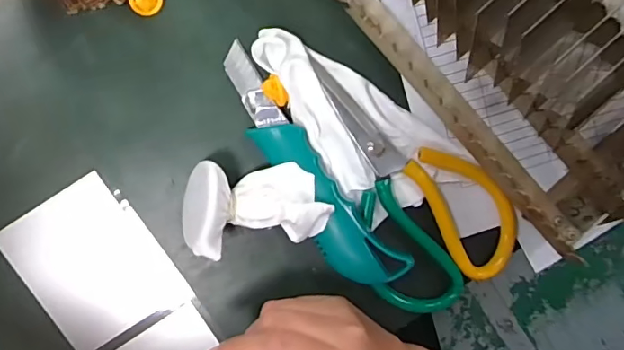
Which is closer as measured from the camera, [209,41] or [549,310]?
[209,41]

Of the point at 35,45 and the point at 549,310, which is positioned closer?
the point at 35,45

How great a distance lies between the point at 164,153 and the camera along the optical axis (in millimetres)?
333

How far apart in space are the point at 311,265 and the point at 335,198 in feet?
0.183

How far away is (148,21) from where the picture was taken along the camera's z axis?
1.047 feet

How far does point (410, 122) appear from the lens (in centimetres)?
33.3

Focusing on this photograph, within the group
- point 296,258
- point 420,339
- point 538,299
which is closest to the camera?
point 296,258

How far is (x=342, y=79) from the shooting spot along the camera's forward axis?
32.4cm

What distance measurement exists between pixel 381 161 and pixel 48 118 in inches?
8.54

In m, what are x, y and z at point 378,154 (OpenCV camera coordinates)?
(0.044, -0.013, 0.330)

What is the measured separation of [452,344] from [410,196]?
89.0 centimetres

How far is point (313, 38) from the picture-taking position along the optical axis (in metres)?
0.326

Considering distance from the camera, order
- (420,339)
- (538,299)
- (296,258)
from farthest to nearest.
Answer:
(538,299), (420,339), (296,258)

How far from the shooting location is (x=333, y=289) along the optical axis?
0.347 m

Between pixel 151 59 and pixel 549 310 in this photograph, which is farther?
pixel 549 310

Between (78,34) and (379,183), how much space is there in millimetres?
216

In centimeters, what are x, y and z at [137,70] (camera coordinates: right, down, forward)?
(-11.3, -6.8, 32.4)

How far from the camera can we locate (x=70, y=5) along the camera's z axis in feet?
1.020

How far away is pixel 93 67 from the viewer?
320mm

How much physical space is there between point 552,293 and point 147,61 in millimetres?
1089

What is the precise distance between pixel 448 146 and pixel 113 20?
9.03 inches

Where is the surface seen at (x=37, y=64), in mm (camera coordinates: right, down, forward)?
(-174, -70, 317)

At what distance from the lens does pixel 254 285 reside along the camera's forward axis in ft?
1.129
